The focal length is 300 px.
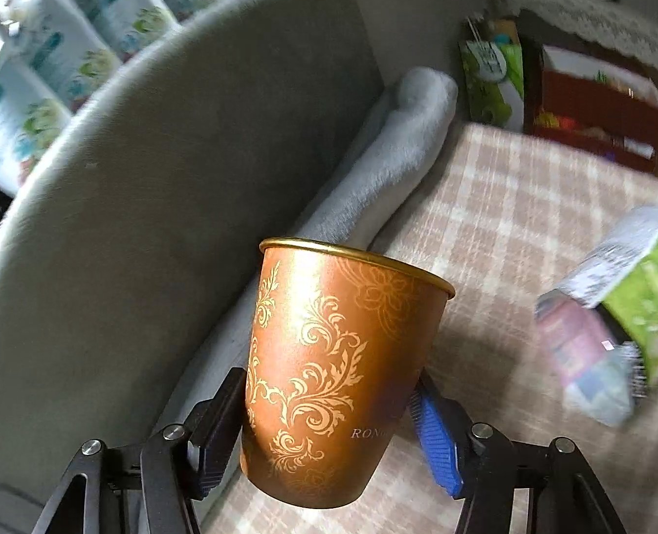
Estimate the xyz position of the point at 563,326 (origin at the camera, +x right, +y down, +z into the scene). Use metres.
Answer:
(0.137, 0.031, 0.134)

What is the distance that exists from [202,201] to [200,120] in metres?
0.050

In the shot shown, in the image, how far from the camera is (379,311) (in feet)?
0.258

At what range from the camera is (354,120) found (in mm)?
258

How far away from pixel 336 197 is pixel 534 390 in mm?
183

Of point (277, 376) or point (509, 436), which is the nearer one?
point (277, 376)

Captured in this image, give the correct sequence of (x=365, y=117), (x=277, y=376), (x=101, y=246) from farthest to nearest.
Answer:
(x=365, y=117), (x=101, y=246), (x=277, y=376)

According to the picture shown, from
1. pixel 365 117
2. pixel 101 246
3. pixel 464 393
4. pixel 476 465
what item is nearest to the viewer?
pixel 476 465

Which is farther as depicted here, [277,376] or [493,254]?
[493,254]

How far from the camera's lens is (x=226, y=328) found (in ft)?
0.613

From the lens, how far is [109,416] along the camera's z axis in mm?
137

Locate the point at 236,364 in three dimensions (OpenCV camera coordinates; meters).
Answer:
(-0.058, 0.060, 0.175)

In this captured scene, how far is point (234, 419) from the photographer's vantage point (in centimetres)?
8.7

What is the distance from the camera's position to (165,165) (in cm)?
14.1

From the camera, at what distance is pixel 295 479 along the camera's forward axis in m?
0.078

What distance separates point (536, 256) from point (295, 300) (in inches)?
7.25

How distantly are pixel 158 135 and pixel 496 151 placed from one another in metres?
0.266

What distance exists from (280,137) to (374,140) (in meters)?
0.086

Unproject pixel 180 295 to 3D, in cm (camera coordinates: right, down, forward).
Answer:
(-9.2, 1.6, 17.0)

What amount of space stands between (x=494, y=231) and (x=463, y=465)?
0.607 feet

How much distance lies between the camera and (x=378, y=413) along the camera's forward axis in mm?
82

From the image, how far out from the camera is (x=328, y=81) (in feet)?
0.712

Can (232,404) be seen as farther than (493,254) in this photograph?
No
